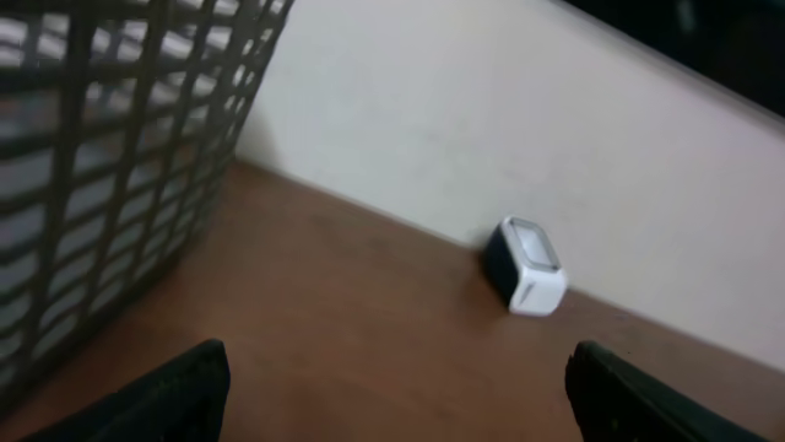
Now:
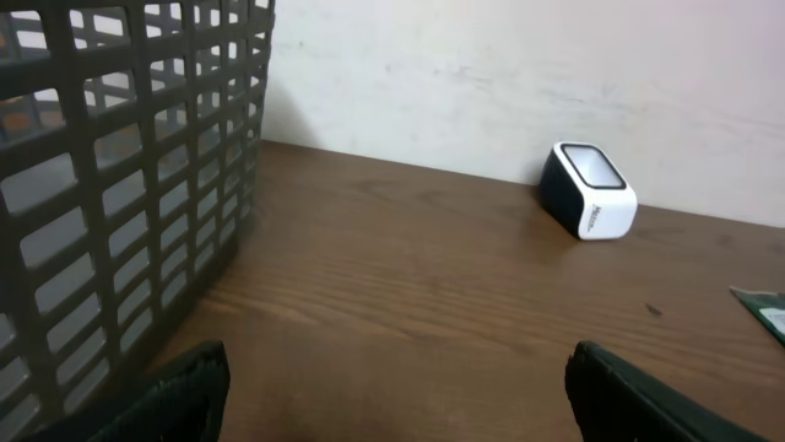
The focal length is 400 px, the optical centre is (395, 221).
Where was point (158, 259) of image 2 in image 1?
[102, 264]
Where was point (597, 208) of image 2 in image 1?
[532, 284]
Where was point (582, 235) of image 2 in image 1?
[513, 307]
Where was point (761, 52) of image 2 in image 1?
[677, 178]
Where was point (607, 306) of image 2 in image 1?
[525, 379]
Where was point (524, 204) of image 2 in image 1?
[466, 268]
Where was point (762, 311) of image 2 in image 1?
hidden
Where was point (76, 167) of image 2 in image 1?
[56, 166]
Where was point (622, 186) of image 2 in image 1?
[557, 266]
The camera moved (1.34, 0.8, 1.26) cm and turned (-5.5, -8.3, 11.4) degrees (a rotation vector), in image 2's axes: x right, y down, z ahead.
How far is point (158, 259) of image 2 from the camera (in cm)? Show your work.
Match in image 1: (102, 264)
Lens distortion: small
Corrected for the turn = (102, 264) rotated by (5.5, 8.3, -11.4) degrees = (194, 270)
Disparity in x = 194 - 158 = 36 px
Pixels from centre = 194 - 395 = -201 px
Depth = (focal length · move right - pixels from centre · move ahead) / disparity = (400 · 1.34 - (-201) · 1.26) / 36 = (536 - (-253.26)) / 36 = 789.26 / 36 = 21.9 cm
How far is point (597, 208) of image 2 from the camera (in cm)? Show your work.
Match in image 1: (532, 284)
Lens distortion: small
Corrected for the turn = (532, 284) rotated by (5.5, 8.3, -11.4) degrees = (606, 212)
Disparity in x = 606 - 597 = 9 px, too small to triangulate
Depth ≈ 48.4 cm
